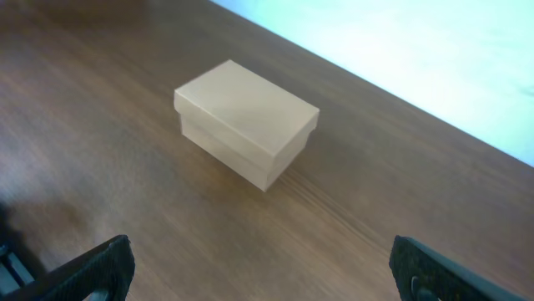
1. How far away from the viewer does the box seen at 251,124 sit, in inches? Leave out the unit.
16.0
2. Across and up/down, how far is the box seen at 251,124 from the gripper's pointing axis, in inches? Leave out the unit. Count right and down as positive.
(-0.9, 2.5)
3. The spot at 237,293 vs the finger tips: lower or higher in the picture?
lower
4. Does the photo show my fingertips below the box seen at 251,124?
yes
